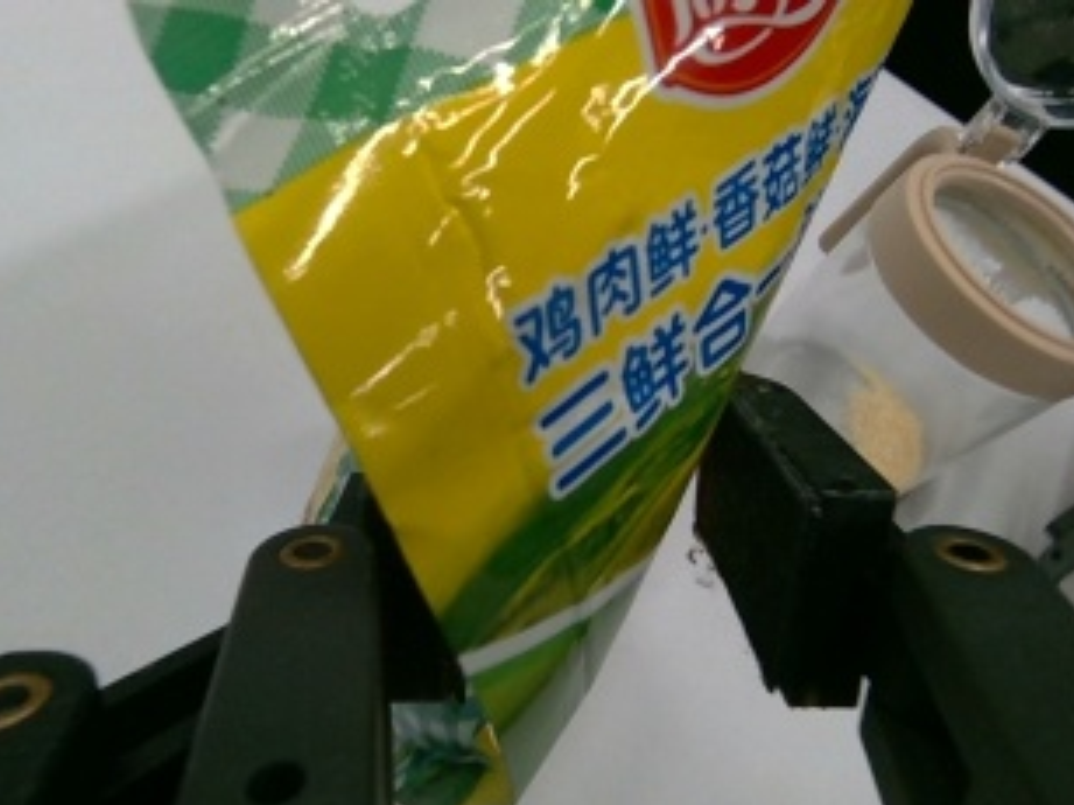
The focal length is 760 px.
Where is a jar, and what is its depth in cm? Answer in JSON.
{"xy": [960, 320], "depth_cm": 19.8}
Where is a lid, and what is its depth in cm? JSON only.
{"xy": [939, 232], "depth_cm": 20.4}
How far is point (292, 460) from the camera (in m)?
0.210
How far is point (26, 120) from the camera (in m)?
0.240
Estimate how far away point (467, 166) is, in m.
0.054
